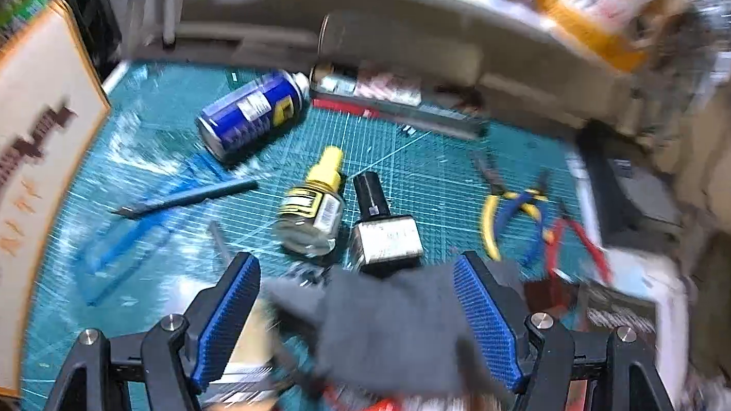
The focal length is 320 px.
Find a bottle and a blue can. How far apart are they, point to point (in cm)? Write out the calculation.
Bottle: pixel (308, 223), depth ≈ 20.7 cm
Blue can: pixel (239, 118), depth ≈ 24.9 cm
Offset across the image ≈ 10.2 cm
Depth offset = 24.9 − 20.7 = 4.2 cm
Total distance = √(offset across the image² + depth offset²) = √(10.2² + 4.2²) = 11.0 cm
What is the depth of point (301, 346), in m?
0.19
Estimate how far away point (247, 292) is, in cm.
9.8
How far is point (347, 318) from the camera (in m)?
0.17
